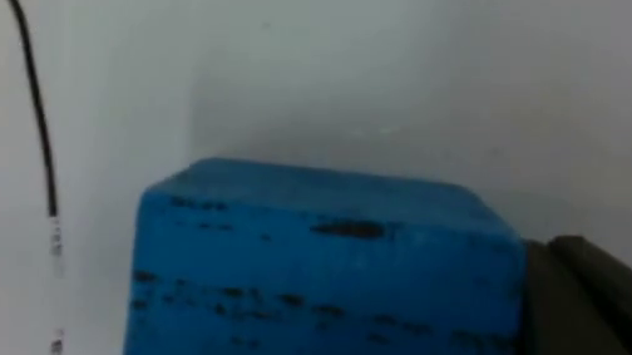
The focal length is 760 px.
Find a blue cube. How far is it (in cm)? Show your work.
Location: (325, 274)
Edges: (132, 263), (526, 263)
Size in pixels = 526 - 132 = 394 px
True size ~ 5.3 cm
Depth = focal length * true size / size in pixels = 760 * 5.3 / 394 = 10.2 cm
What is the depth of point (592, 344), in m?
0.09
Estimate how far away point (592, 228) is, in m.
0.14
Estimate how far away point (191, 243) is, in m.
0.11
